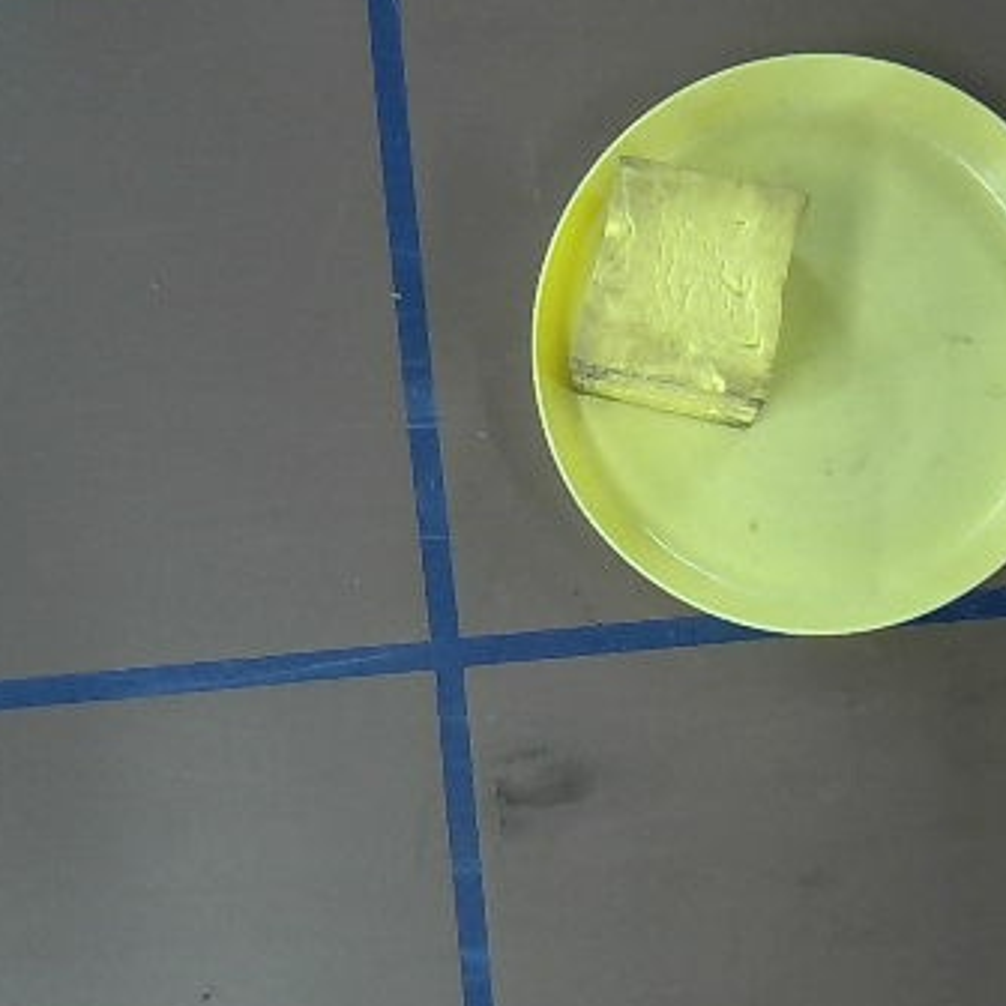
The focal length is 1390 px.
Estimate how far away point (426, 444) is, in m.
0.46
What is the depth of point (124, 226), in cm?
45.4
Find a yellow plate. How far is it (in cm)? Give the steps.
Position in the image: (923, 426)
Edge pixels: (818, 55), (818, 633)
Span in pixels = 633 - 55 = 578 px
Actual span: about 18.4 cm
Depth = focal length * actual span / span in pixels = 1390 * 18.4 / 578 = 44.2 cm
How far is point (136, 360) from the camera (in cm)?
45.7
